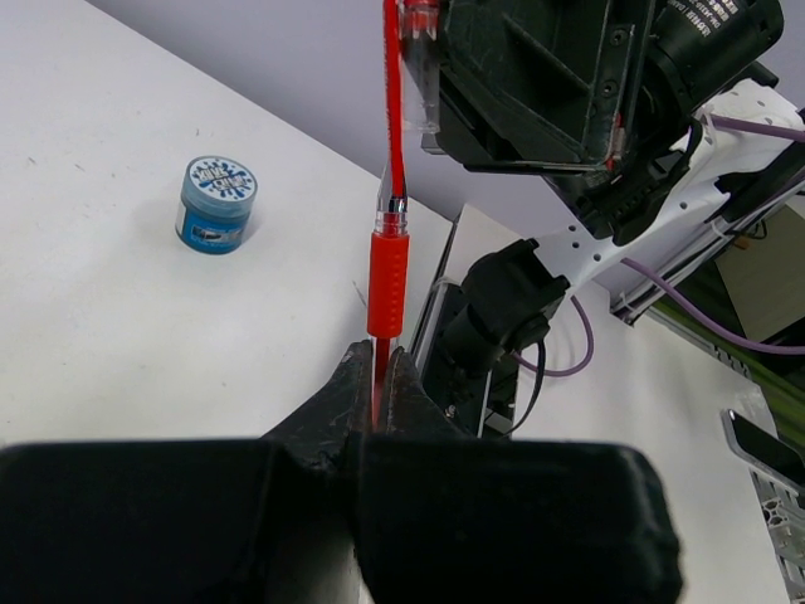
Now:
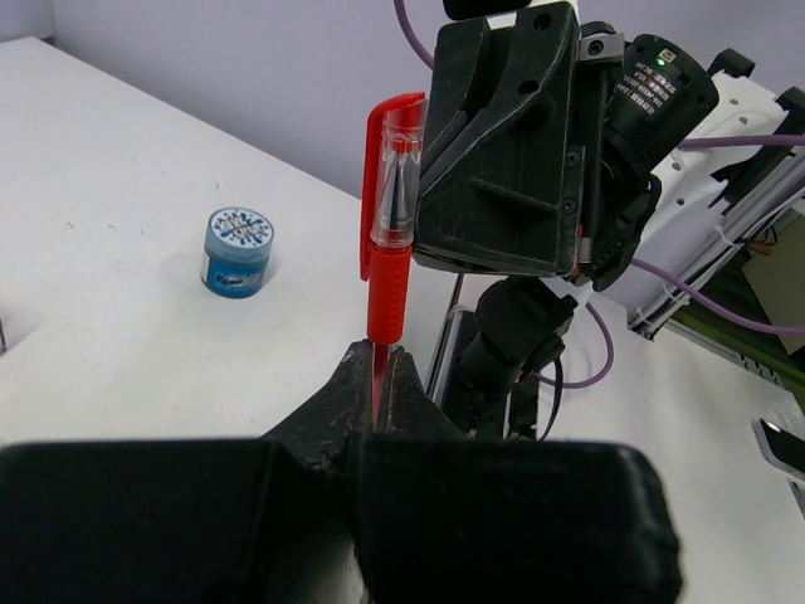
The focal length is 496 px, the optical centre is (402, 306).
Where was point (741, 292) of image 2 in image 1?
[713, 285]
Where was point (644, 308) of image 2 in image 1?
[627, 294]
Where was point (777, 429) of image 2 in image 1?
[743, 420]
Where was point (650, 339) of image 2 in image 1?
[631, 324]
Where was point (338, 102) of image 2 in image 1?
[333, 53]
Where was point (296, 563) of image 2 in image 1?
on the gripper
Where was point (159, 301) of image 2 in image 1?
[129, 251]
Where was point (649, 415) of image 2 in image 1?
[625, 401]
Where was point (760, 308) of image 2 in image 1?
[728, 300]
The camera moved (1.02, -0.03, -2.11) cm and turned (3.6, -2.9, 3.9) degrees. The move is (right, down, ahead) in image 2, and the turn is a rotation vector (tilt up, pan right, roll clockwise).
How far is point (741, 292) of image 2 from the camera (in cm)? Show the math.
Match in image 1: (713, 285)
Lens distortion: small
With the camera's turn undone = (713, 285) rotated by (-3.6, 2.9, -3.9) degrees = (747, 293)
Shift in x = 747 - 741 = 6 px, too small to triangulate
Estimated depth ~ 311.3 cm
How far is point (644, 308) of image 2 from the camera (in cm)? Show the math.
Match in image 1: (627, 294)
Lens distortion: small
With the camera's turn undone = (627, 294) rotated by (-3.6, 2.9, -3.9) degrees = (658, 309)
Shift in x = 658 - 644 = 14 px
Pixels from centre = 658 - 402 = 256 px
Depth = (focal length * move right - pixels from centre * move ahead) / shift = (496 * 1.02 - 256 * (-2.11)) / 14 = (505.92 - (-540.16)) / 14 = 1046.08 / 14 = 74.7 cm
